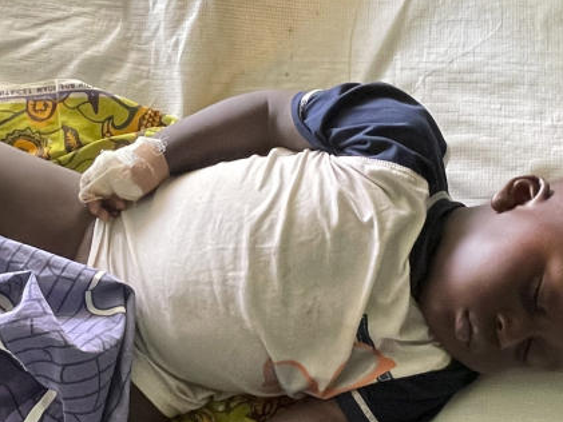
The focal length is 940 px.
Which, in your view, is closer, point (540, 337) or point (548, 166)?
point (540, 337)

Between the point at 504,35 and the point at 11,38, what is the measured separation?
0.61 meters

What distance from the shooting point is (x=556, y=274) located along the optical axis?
91 cm

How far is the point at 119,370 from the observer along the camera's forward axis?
2.94ft

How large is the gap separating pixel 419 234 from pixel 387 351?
13 centimetres

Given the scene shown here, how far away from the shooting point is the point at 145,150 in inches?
39.7

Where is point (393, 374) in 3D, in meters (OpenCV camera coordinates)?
(0.11, 0.16, 0.93)

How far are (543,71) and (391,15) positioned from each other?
0.65ft

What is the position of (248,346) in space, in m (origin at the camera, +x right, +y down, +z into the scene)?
(-0.03, 0.13, 0.93)

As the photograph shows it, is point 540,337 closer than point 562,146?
Yes

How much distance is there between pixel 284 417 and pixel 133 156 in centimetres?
32

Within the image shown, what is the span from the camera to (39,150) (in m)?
1.09

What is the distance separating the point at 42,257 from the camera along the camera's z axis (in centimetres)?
92

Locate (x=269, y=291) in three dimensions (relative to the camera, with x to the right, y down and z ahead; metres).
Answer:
(-0.01, 0.08, 0.92)

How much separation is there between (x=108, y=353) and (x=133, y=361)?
77 millimetres

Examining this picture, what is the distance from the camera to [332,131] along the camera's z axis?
104 cm

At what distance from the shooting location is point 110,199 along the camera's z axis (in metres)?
1.00

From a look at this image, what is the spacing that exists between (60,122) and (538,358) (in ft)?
1.95

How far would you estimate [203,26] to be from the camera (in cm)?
118

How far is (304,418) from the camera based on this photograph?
0.91 metres

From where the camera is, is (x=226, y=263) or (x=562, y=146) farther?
(x=562, y=146)
